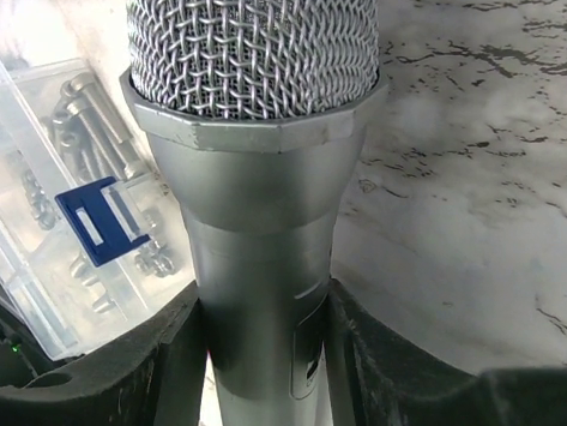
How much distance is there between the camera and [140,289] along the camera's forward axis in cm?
23.2

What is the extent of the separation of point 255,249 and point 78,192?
0.08 meters

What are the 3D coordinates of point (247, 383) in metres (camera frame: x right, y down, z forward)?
(-0.010, 0.049, 0.133)

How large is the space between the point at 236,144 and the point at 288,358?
2.74 inches

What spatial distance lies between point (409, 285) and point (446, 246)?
0.02m

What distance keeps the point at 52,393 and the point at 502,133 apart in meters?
0.10

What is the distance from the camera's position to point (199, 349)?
4.81 inches

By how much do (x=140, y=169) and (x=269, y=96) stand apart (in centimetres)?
11.6

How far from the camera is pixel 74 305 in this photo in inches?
11.76

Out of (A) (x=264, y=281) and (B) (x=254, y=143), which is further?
(A) (x=264, y=281)

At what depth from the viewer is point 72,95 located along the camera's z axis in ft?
0.60

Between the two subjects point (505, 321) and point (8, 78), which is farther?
point (8, 78)

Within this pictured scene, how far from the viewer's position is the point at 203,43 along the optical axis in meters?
0.08

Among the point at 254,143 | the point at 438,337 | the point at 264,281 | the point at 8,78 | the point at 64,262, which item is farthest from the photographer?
the point at 64,262

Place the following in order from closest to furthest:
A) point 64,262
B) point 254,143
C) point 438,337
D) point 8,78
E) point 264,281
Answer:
point 254,143 < point 264,281 < point 438,337 < point 8,78 < point 64,262

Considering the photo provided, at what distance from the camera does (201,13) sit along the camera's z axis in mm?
79

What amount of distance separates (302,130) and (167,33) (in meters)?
0.03

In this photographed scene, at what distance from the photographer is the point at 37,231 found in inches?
11.07

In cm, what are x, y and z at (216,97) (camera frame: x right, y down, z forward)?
(-1.2, -2.0, 8.3)

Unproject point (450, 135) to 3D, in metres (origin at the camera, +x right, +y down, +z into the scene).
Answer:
(0.037, -0.017, 0.106)

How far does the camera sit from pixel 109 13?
16.4cm

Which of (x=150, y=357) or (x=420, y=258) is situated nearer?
(x=150, y=357)

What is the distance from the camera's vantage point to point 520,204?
0.10m
